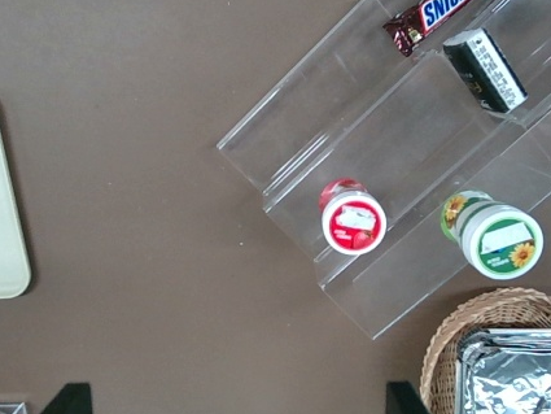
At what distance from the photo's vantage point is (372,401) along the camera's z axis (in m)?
0.67

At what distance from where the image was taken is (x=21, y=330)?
661mm

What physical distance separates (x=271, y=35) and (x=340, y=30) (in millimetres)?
74

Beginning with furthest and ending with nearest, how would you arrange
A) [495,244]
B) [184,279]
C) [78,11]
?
1. [184,279]
2. [78,11]
3. [495,244]

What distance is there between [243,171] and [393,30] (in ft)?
0.73

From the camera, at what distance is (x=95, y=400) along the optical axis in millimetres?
686

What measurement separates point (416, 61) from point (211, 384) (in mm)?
470

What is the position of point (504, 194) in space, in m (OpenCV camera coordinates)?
(0.253, -0.014, 0.570)

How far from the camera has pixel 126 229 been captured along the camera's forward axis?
24.38 inches

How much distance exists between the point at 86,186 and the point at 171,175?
103mm

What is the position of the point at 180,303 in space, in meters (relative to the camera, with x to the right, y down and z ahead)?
(-0.119, 0.121, 0.644)

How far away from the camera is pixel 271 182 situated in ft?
1.95

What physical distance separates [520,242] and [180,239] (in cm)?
38.4

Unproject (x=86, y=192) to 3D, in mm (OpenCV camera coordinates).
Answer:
(-224, -17, 609)

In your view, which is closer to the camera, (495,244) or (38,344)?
(495,244)

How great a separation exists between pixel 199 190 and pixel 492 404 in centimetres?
42.7

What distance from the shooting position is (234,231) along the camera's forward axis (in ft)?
2.03

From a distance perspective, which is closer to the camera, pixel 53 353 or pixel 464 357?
pixel 464 357

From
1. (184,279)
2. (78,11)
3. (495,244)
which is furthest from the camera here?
(184,279)

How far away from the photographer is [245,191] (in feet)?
1.99

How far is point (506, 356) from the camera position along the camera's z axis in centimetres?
59.7

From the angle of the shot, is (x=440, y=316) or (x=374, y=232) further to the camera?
(x=440, y=316)

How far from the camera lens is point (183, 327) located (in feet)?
2.14
